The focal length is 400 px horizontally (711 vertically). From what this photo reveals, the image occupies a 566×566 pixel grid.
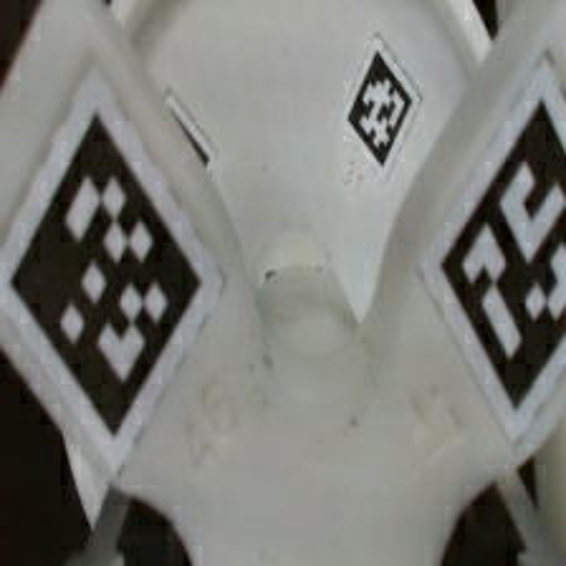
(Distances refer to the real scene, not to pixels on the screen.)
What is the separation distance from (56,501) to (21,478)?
0.018 meters

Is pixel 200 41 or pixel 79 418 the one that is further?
pixel 200 41

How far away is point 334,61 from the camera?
17.4cm

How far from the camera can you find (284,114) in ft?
0.575

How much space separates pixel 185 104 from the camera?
0.175 metres

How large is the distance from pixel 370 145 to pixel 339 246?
0.028 metres

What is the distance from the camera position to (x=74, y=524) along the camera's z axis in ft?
0.627

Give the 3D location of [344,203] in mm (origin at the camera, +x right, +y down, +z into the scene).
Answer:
(26, -19, 178)

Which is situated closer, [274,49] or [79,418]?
[79,418]

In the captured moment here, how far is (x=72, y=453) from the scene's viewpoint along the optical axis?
0.565ft

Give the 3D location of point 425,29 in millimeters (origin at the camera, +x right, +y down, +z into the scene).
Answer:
(59, -60, 171)

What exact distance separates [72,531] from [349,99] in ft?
0.567

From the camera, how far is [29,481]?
18.9 cm

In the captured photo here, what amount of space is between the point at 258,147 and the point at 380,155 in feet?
0.176

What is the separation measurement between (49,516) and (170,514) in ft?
0.528

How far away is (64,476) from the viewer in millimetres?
189

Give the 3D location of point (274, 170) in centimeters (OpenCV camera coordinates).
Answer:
(-0.6, -2.7, 17.7)

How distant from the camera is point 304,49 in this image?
0.173 m

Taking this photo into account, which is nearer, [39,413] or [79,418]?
[79,418]

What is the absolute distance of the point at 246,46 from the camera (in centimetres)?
17.3
